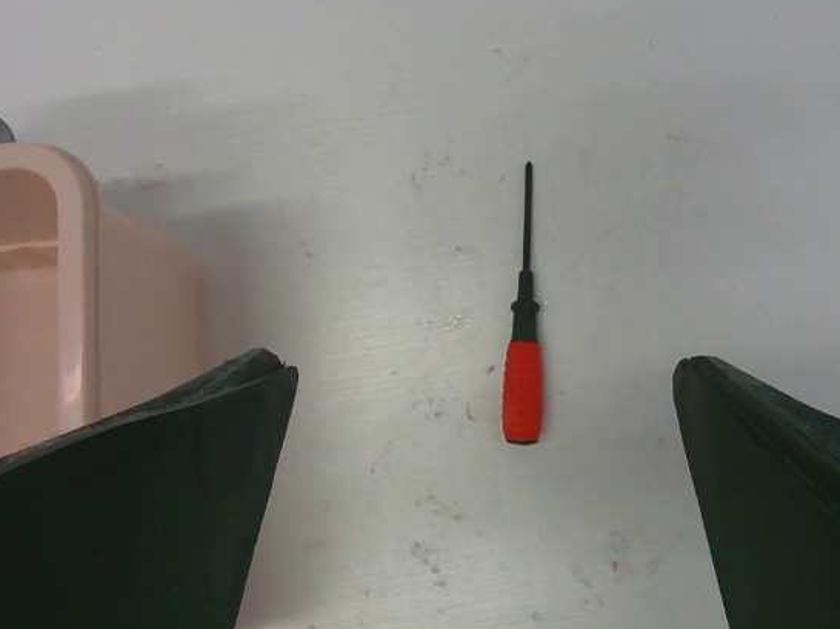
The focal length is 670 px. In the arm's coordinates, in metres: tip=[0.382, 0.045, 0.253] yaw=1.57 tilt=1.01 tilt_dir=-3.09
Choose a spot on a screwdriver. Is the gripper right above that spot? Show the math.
Screwdriver: at (523, 366)
Going straight down, the gripper lands at: (518, 365)
Gap right in the picture: about 0.003 m
Gap up in the picture: about 0.000 m
Picture right, in the arm's axes = (cos(yaw), sin(yaw)) = (cos(1.57), sin(1.57)) = (0.001, 1.000)
Picture up, in the arm's axes = (-sin(yaw), cos(yaw)) = (-1.000, 0.001)
Move = gap right * picture right + gap up * picture up = 0.003 * (0.001, 1.000) + 0.000 * (-1.000, 0.001) = (0.000, 0.003) m
Target = tip + move = (0.382, 0.045) + (0.000, 0.003) = (0.382, 0.048) m
Distance to move = sqrt(0.000^2 + 0.003^2) = 0.003 m
Lined up (within 0.02 m)? 0.003 < 0.02, so yes
